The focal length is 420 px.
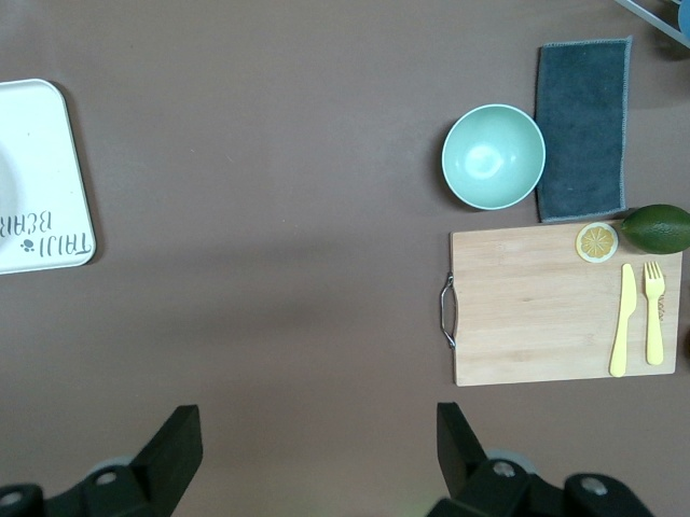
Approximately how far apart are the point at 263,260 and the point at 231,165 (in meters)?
0.14

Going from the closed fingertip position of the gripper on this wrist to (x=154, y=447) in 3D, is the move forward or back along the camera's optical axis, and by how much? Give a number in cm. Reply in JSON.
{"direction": "back", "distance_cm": 4.5}

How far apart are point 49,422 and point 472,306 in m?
0.69

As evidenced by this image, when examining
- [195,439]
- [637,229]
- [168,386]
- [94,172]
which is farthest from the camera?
[168,386]

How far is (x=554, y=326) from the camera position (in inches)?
24.09

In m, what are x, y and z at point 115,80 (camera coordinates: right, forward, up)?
(-0.321, 0.574, 0.250)

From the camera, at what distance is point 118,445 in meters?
0.67

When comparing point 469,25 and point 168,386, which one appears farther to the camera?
point 168,386

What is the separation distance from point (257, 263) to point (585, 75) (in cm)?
52.4

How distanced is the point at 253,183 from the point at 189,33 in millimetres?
217

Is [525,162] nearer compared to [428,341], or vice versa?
[525,162]

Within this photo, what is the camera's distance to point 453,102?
0.57 metres

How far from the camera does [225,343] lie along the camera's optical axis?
637 millimetres

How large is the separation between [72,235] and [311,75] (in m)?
0.42

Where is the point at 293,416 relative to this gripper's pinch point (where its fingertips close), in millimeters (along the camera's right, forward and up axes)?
(-74, 492, -187)

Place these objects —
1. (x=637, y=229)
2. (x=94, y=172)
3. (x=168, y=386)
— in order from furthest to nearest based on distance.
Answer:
(x=168, y=386)
(x=94, y=172)
(x=637, y=229)

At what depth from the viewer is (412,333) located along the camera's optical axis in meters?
0.63

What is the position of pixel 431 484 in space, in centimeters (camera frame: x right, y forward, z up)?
(13.6, 67.1, -36.4)

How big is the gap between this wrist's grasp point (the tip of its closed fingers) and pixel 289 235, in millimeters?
459

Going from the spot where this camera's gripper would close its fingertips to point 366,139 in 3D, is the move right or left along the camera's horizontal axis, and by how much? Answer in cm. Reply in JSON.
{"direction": "right", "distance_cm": 3.7}

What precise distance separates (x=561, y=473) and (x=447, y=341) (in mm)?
293

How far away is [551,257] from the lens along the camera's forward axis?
595 mm

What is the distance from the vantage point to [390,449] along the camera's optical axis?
0.66m

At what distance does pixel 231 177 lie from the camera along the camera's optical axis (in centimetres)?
59.4

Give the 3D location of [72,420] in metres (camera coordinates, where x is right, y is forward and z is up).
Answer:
(-0.442, 0.664, -0.259)

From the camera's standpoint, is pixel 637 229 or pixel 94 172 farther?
pixel 94 172

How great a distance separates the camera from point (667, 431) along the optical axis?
64.6 cm
